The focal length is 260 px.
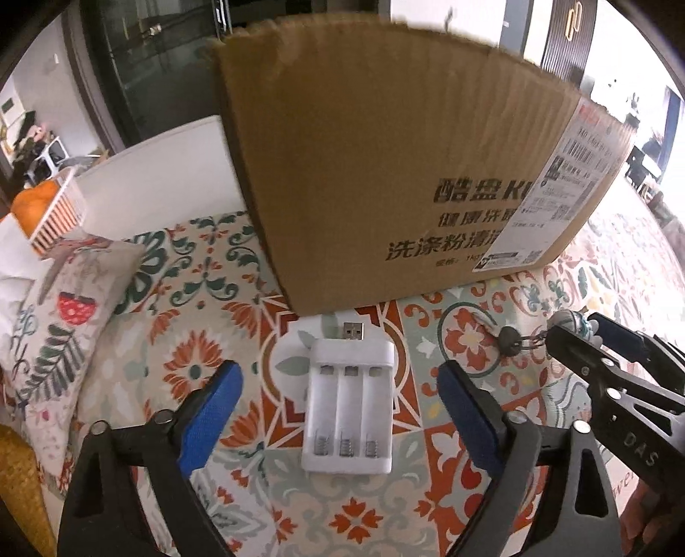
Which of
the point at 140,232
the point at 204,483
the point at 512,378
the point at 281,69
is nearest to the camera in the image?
the point at 281,69

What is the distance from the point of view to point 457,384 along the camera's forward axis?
0.09 metres

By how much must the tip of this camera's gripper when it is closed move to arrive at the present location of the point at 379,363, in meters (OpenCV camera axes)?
(0.021, 0.004, 0.006)

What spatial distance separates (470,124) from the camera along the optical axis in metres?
0.07

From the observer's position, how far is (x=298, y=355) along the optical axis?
0.511ft

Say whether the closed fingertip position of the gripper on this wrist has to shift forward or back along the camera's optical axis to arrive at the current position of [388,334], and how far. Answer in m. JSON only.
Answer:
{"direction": "forward", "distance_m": 0.032}

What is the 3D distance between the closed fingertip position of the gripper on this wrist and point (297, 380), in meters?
0.04

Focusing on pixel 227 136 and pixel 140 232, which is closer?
pixel 227 136

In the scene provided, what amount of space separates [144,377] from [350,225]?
0.18 meters

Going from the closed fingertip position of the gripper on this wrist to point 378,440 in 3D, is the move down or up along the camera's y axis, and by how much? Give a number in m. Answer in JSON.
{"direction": "down", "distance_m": 0.044}

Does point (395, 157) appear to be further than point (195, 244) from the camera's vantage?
No

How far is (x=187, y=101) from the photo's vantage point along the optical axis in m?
0.36

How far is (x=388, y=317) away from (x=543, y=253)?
0.14 m

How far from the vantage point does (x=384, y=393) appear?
133 millimetres

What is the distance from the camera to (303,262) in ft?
0.38

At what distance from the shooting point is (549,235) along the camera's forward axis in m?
0.14

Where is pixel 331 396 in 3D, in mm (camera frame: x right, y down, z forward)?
(-5, 57, 135)

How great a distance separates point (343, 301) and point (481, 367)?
10.1cm

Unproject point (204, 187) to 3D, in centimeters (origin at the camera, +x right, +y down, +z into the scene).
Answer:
(-14.9, -11.3, 24.5)

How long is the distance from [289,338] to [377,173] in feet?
0.37

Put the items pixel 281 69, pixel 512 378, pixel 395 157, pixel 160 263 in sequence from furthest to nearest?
pixel 160 263, pixel 512 378, pixel 395 157, pixel 281 69

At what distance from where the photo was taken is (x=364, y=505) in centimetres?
11.2

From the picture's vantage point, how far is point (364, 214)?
3.80 inches

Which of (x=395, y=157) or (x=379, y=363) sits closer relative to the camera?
(x=395, y=157)

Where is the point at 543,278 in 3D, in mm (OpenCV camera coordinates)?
(181, -12, 183)

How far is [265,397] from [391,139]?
14.5 cm

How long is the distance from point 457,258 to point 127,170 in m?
0.49
